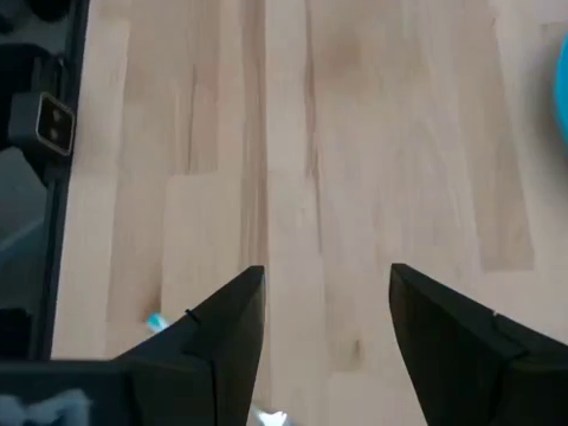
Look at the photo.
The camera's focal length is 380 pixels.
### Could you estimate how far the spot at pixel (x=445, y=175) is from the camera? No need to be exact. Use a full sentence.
The estimated depth of the spot at pixel (x=445, y=175) from the camera is 347 mm.

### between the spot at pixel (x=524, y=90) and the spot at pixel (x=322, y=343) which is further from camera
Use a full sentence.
Depth comparison of the spot at pixel (x=524, y=90) and the spot at pixel (x=322, y=343): the farther is the spot at pixel (x=524, y=90).

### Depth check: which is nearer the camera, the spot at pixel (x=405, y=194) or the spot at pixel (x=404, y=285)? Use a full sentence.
Between the spot at pixel (x=405, y=194) and the spot at pixel (x=404, y=285), the one closer to the camera is the spot at pixel (x=404, y=285).

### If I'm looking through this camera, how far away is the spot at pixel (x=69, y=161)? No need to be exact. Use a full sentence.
The estimated depth of the spot at pixel (x=69, y=161) from the camera is 355 mm.

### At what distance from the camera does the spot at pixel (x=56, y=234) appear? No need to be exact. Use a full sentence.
The spot at pixel (x=56, y=234) lies at roughly 344 mm from the camera.

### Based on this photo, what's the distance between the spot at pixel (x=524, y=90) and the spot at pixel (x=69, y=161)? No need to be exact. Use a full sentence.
The distance of the spot at pixel (x=524, y=90) from the spot at pixel (x=69, y=161) is about 439 mm.

